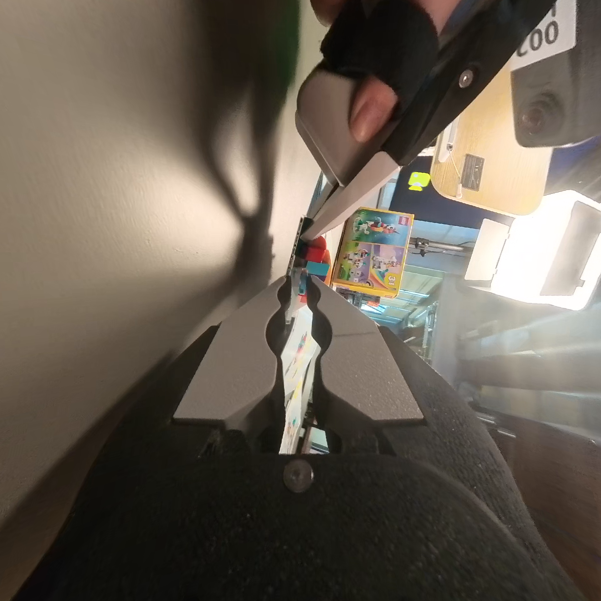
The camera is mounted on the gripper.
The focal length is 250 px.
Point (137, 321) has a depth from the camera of 7.9 centimetres.
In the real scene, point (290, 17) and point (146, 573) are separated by 20.7 centimetres, point to point.
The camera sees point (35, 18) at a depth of 4.4 centimetres.
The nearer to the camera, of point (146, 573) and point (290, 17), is point (146, 573).
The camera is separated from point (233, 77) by 9.7 centimetres.
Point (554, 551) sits 275.7 centimetres from the camera.
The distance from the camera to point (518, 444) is 325.0 centimetres.
